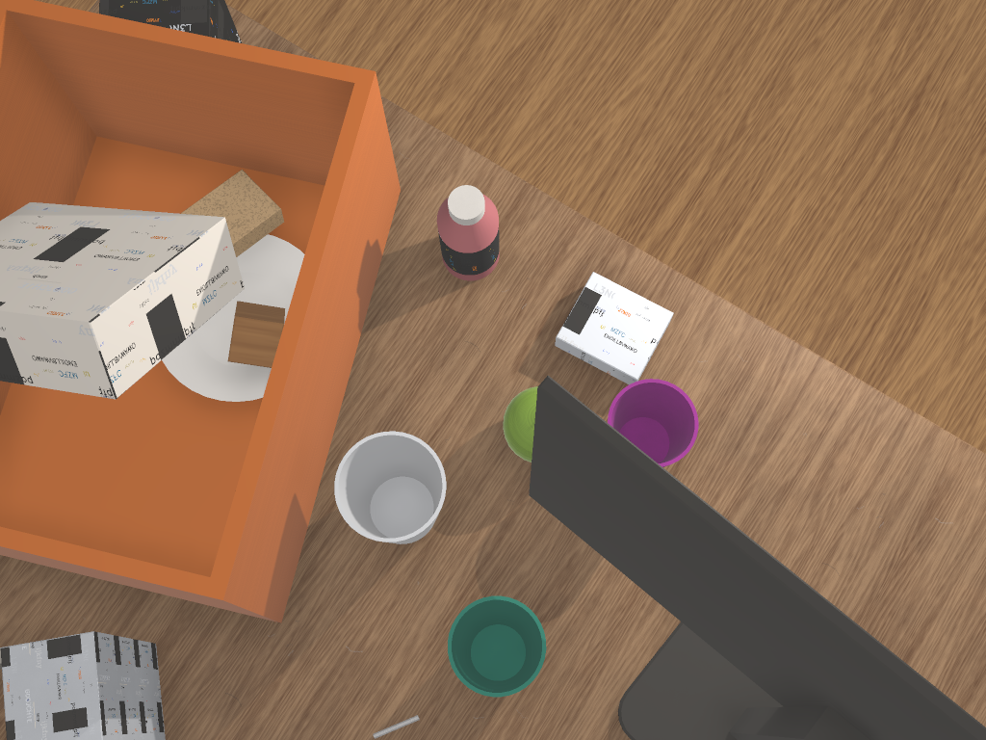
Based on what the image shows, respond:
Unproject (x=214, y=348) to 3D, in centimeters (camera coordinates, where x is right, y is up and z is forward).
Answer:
(-24.5, 1.9, 110.5)

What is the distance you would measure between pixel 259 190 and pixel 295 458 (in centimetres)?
27.8

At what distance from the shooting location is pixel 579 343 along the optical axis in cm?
108.0

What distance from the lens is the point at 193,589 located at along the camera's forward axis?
33.01 inches

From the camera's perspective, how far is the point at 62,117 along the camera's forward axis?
1.086m

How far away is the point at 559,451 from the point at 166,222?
1.284 ft

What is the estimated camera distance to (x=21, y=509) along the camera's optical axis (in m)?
1.074

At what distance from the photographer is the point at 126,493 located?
1076 millimetres

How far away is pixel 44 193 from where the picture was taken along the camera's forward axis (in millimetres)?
1086

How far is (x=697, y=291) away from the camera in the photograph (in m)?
1.120

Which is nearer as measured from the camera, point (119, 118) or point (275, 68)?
point (275, 68)

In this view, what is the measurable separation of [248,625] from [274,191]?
1.277 ft

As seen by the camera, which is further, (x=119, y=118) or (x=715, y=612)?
(x=119, y=118)

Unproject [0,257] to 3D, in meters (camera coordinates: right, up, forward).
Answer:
(-0.362, 0.082, 0.923)

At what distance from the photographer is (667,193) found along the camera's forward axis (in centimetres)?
216.2

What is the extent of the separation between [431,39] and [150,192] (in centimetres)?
119.4

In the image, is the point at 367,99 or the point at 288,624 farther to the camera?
the point at 288,624
